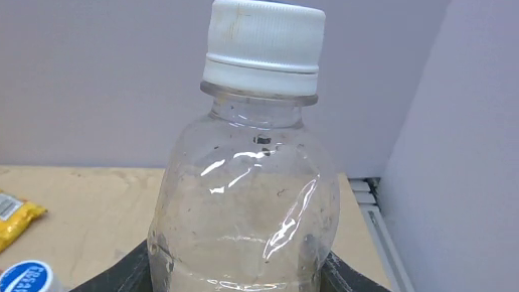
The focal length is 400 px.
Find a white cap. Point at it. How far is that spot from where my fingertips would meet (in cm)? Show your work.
Where the fingertips would meet: at (234, 246), depth: about 14.9 cm
White cap: at (266, 36), depth: about 9.5 cm
Ahead = object depth - fingertip depth = 9.5 - 14.9 = -5.4 cm
Right of the fingertips: about 0.8 cm
Down from the fingertips: about -5.7 cm
Total distance = sqrt(ahead^2 + right^2 + down^2) = sqrt((-5.4)^2 + 0.8^2 + (-5.7)^2) = 7.9 cm
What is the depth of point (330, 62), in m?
0.54
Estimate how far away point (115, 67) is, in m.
0.53
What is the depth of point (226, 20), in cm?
9.8
